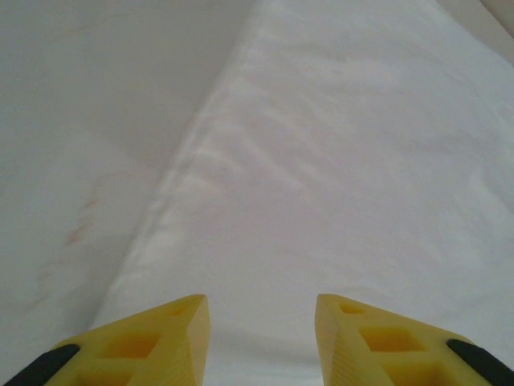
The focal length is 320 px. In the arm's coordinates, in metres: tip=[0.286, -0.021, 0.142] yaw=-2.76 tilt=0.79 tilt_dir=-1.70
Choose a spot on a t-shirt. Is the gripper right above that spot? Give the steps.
T-shirt: pixel (345, 161)
Spot straight below the gripper: (177, 285)
Offset right in the image: about 0.142 m
Offset up in the image: about 0.101 m
Image right, in the arm's axes = (cos(yaw), sin(yaw)) = (cos(-2.76), sin(-2.76)) = (-0.928, -0.372)
Image up, in the arm's axes = (-sin(yaw), cos(yaw)) = (0.372, -0.928)
Move = offset right * image right + offset up * image up = 0.142 * (-0.928, -0.372) + 0.101 * (0.372, -0.928) = (-0.094, -0.147) m
New position = tip + move = (0.286, -0.021) + (-0.094, -0.147) = (0.192, -0.168) m
Length of the move = sqrt((-0.094)^2 + (-0.147)^2) = 0.174 m
Lined up (within 0.02 m)? 0.174 >= 0.02, so no
